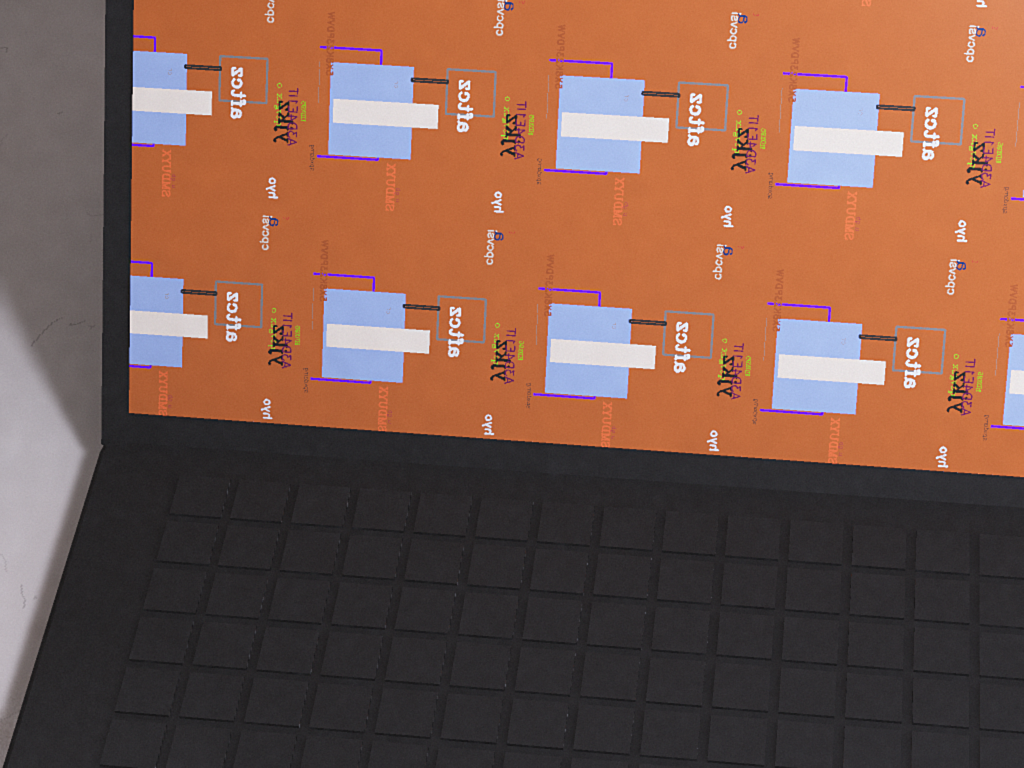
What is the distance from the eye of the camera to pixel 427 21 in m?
0.803

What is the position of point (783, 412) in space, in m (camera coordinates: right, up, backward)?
(0.083, -0.009, -0.817)

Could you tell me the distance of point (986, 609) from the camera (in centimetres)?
78.7

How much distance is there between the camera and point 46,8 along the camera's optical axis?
40.12 inches

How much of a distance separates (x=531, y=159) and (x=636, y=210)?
1.39 inches

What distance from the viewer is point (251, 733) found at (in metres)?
0.762

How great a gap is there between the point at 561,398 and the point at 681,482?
0.045 m

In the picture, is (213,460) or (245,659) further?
(213,460)

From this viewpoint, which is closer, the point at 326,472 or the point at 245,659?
the point at 245,659

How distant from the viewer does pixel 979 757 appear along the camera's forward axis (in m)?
0.751

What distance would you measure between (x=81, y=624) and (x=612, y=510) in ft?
0.538

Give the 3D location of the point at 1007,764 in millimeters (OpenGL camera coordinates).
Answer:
(139, -107, -748)

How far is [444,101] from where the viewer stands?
80.8 cm

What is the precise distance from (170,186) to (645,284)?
0.491ft

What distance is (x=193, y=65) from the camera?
2.671 feet

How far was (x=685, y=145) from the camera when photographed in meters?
0.802
